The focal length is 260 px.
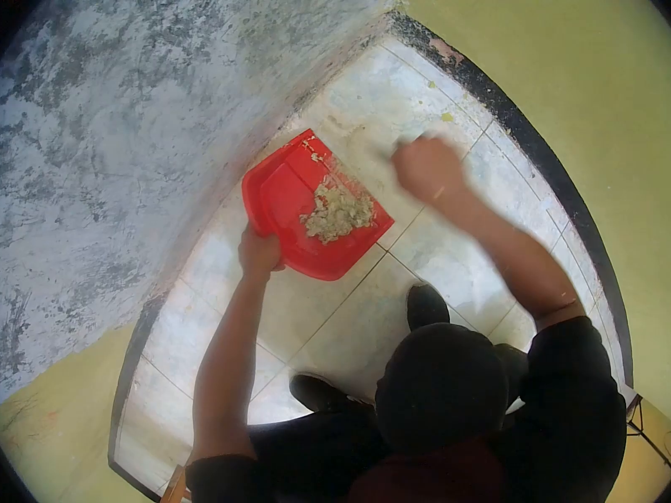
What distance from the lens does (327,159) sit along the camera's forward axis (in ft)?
1.752

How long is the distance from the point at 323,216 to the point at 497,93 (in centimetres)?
51.2

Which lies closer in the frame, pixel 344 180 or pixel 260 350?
pixel 344 180

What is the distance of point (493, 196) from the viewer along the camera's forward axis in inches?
21.69

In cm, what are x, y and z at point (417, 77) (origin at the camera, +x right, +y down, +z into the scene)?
(19.6, -42.5, 49.9)

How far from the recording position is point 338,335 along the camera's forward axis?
0.613m

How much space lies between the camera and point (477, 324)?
0.602 metres

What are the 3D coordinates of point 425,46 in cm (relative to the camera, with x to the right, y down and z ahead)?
(21.3, -50.1, 44.8)

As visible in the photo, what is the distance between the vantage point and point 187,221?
48.6 centimetres

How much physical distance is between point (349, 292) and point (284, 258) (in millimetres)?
179

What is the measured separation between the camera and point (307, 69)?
1.335 feet

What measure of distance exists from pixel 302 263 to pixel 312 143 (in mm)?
262

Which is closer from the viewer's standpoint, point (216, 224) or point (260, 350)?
point (216, 224)

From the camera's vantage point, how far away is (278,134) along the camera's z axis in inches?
21.08

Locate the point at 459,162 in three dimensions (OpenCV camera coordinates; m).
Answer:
(0.142, -0.103, 0.259)

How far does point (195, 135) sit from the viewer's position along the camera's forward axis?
0.312m

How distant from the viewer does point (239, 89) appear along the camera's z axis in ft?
1.018

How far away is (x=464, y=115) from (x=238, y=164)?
1.807ft

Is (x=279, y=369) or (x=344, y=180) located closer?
(x=344, y=180)

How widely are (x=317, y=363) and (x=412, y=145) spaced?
56.1 cm

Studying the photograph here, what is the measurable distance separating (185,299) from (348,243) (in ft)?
1.556
